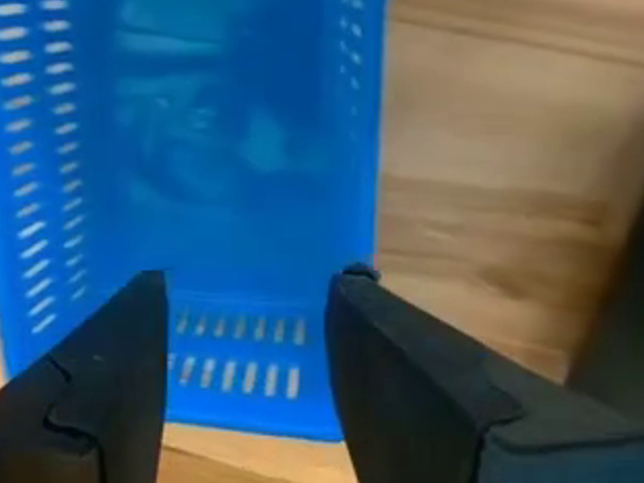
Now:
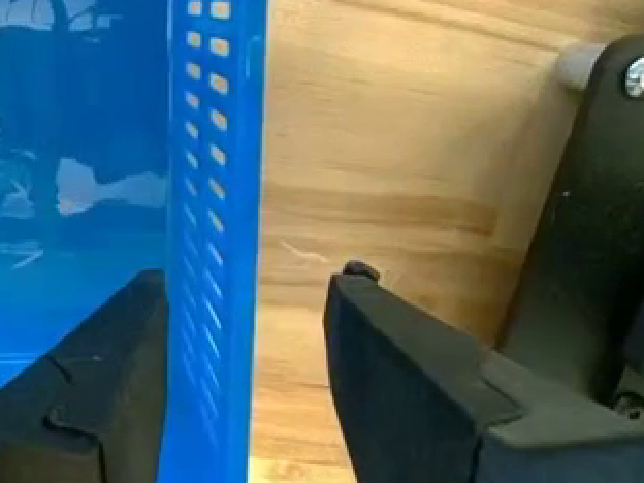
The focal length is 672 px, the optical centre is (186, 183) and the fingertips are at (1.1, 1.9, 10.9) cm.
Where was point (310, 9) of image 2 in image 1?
[444, 41]
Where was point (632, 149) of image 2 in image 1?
out of view
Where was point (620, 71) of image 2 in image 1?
out of view
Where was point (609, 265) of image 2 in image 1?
out of view
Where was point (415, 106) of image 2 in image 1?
[534, 118]
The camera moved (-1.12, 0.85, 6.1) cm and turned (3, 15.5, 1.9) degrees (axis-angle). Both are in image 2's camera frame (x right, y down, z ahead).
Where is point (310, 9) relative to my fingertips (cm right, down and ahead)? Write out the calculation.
Match in image 1: (444, 41)
Lens distortion: small
With the camera's turn undone = (444, 41) rotated by (-3, -15.5, -1.9) degrees = (245, 80)
Parallax in y = 80 − 9 = 71 px
Pixels from centre = 80 − 183 = -103 px
Depth = (focal length × move down − pixels from centre × move ahead) ÷ parallax = (672 × 0.85 − (-103) × 6.1) ÷ 71 = (571.2 − (-628.3)) ÷ 71 = 1199.5 ÷ 71 = 16.9 cm
Right of the camera = (x − centre x) × depth ÷ focal length = (310 − 186) × 16.9 ÷ 672 = 3.1 cm
Down from the camera = (y − centre y) × depth ÷ focal length = (9 − 183) × 16.9 ÷ 672 = -4.4 cm
From the fingertips = (right, down, depth) − fingertips = (3.1, -4.4, 16.9) − (1.1, 1.9, 10.9) = (2.0, -6.3, 6.0) cm
Would closing now pinch that exact spot? no
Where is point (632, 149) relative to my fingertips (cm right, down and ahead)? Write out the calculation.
Match in image 1: out of view, so can't triangulate
Estimated depth ≈ 15.8 cm
Right of the camera = (x − centre x) × depth ÷ focal length = (632 − 186) × 15.8 ÷ 672 = 10.5 cm
Down from the camera = (y − centre y) × depth ÷ focal length = (149 − 183) × 15.8 ÷ 672 = -0.8 cm
From the fingertips = (right, down, depth) − fingertips = (10.5, -0.8, 15.8) − (1.1, 1.9, 10.9) = (9.4, -2.7, 4.9) cm
Would closing now pinch that exact spot? no
